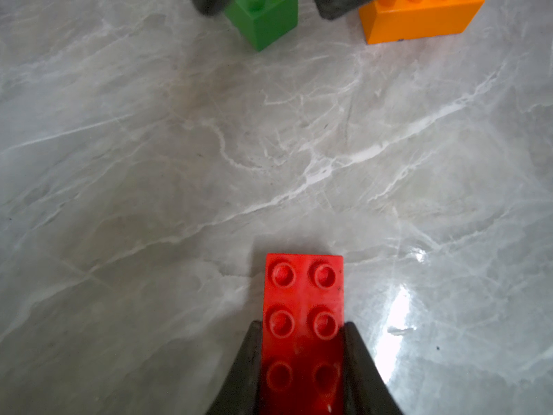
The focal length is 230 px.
[request] Told to pick the object farther left in the photo, which should the robot choose: the dark green brick at (264, 19) or the orange brick at (393, 20)?
A) the orange brick B) the dark green brick
[reply] B)
[request] A hand sweeping in sideways from the right side of the frame would come level with which one first, the orange brick at (393, 20) or the dark green brick at (264, 19)?
A) the orange brick B) the dark green brick
[reply] A)
[request] Scanning the photo bottom row first and moving up, which gets encountered later, the red lego brick at (303, 286) or the dark green brick at (264, 19)?
A) the dark green brick B) the red lego brick
[reply] A)
[request] If this photo were rotated 180 degrees, which would then sit nearer the bottom edge, the red lego brick at (303, 286) or the dark green brick at (264, 19)?
A) the dark green brick B) the red lego brick
[reply] A)
